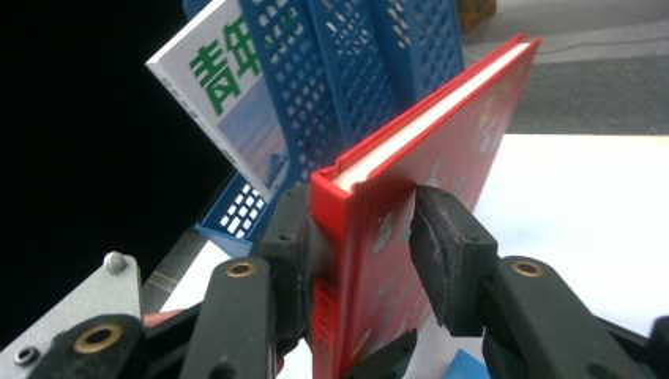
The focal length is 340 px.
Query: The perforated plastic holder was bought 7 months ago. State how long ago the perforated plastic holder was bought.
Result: 7 months ago
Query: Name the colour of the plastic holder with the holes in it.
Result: Blue
Query: I want to know how far the surface at (x=156, y=242) is from the camera. [millimeters] Number only.
Result: 1045
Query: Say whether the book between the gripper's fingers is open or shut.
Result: Shut
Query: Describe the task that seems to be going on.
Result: A gripper is handling a book next to a plastic holder, perhaps to put it in or take it out.
Query: In terms of distance to the camera, which is greater: the surface at (x=262, y=172) or the red book near (x=411, y=158)?
Result: surface at (x=262, y=172)
Query: Depth reading at the surface at (x=335, y=221)? [millimeters] Number only.
Result: 83
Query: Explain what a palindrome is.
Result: A palindrome is a word or phrase that reads the same forwards and backwards.
